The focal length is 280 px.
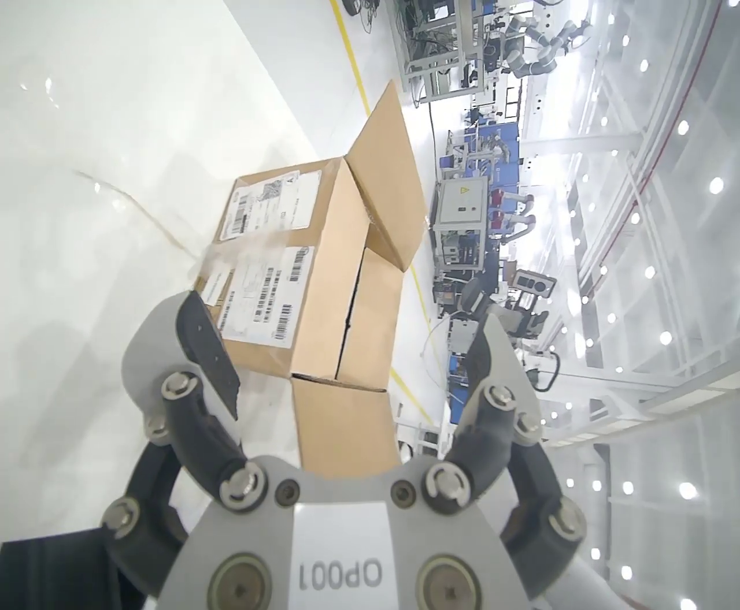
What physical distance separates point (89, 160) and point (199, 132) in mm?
130

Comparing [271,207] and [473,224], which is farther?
[473,224]

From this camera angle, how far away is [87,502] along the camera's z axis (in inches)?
8.84

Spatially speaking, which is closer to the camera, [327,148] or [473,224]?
[327,148]

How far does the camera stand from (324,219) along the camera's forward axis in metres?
0.274

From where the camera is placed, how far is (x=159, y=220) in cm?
28.0

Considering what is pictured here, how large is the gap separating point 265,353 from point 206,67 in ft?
1.145

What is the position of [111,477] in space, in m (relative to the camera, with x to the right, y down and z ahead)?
(-0.227, 0.168, 0.244)

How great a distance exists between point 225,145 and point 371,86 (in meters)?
2.508

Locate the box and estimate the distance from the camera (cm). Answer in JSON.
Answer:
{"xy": [325, 278], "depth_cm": 27.9}

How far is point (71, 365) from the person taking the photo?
21.9cm

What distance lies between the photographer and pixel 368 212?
0.380 m

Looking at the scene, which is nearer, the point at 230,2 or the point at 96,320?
the point at 96,320

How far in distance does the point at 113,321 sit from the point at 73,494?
153mm

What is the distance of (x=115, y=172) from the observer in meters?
0.241

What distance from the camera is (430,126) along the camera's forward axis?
4.442 meters

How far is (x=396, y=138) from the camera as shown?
357mm

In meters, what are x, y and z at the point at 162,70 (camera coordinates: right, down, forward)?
(-0.198, -0.241, 0.268)
